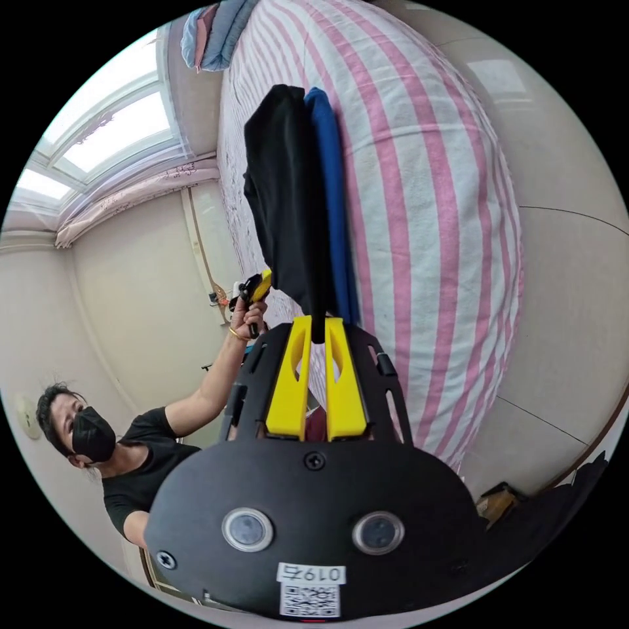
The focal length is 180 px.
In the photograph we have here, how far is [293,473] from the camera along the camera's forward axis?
0.133 ft

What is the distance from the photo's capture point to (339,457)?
0.148ft
